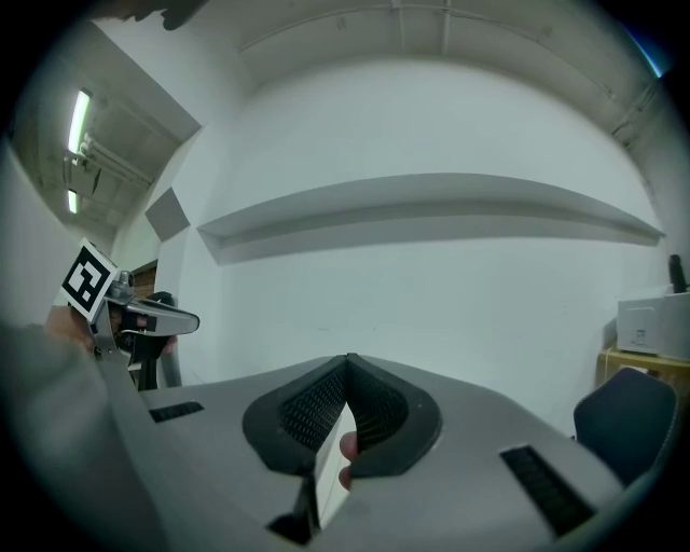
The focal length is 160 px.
The range from the camera to the long ledge located at column 431, row 198 is 50.6 cm.
As far as I can tell, the white wall located at column 431, row 290 is 48.5 cm from the camera.
In camera coordinates, pixel column 395, row 267 has a depth of 52.2 cm.
When pixel column 452, row 267 and pixel column 236, row 153 are compared by distance to the camera, the closer is pixel column 452, row 267.
Seen from the camera, pixel column 495, row 235 lies at a depth of 45.9 cm.
distance from the white wall located at column 431, row 290 to the long ledge located at column 431, row 198 is roughly 32.1 cm
As far as I can tell, pixel column 390, row 293 is 51.2 cm from the camera.
